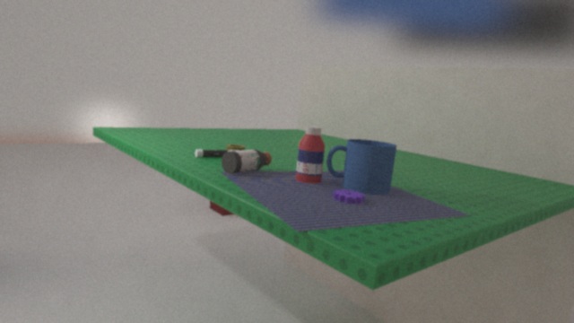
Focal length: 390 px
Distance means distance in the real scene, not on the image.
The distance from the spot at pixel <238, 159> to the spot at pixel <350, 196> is 23.7 centimeters.
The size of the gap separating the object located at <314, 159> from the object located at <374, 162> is 1.0 centimeters.
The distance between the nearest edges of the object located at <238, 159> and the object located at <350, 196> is 19.5 centimeters.
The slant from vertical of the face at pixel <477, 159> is 0°.
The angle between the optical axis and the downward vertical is 80°.
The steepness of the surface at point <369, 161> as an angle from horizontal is 90°.
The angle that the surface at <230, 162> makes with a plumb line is 0°.
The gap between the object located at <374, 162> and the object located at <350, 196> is 3.5 centimeters.
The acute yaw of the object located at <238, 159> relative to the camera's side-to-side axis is 50°.
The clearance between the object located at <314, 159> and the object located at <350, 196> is 8.2 centimeters.
